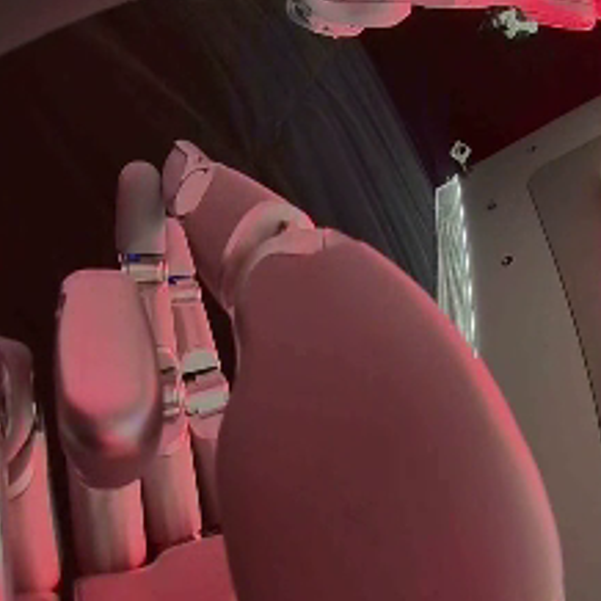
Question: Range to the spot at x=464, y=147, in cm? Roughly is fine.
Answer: about 256 centimeters

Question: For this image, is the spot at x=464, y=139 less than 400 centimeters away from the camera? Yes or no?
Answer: yes

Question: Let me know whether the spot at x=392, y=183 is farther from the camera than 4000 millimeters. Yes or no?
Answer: no

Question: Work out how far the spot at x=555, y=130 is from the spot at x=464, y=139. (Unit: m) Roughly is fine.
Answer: about 0.70 meters

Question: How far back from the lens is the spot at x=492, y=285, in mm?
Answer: about 1864 millimeters

